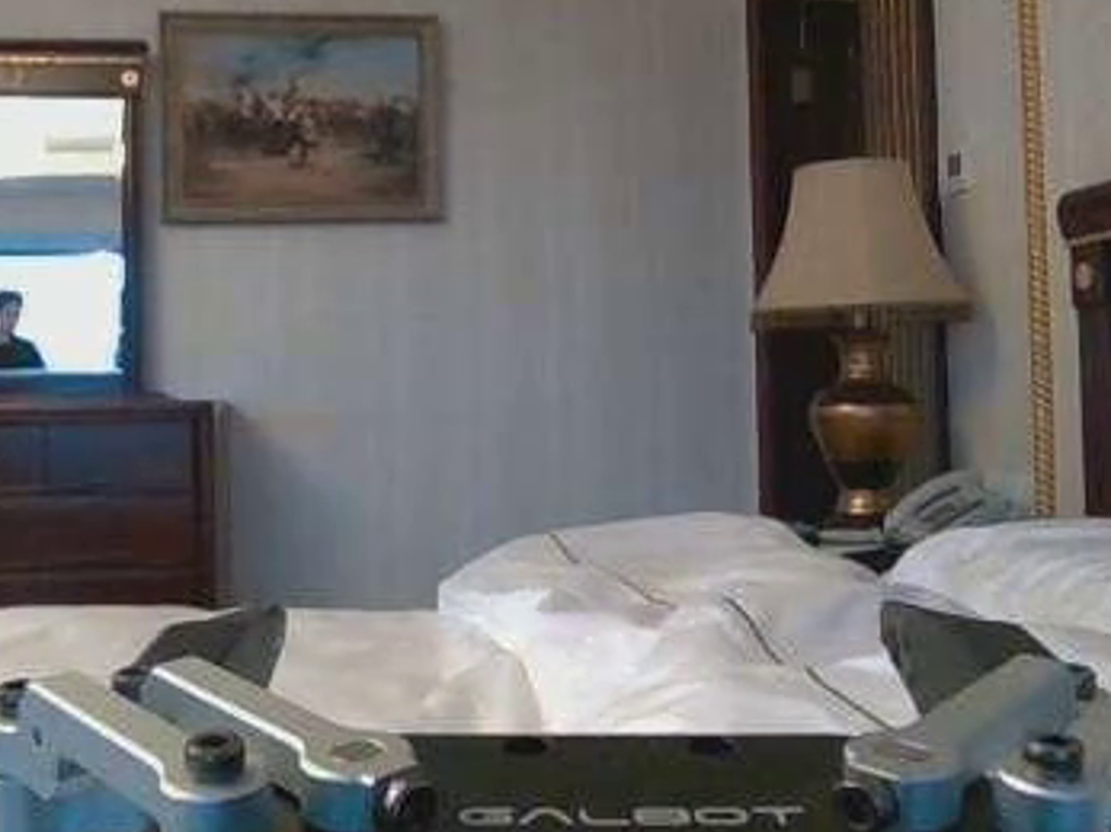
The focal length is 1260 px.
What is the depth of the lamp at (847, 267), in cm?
247.0
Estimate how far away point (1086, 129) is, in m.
2.125
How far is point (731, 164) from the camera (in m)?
3.816
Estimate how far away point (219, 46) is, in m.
3.598
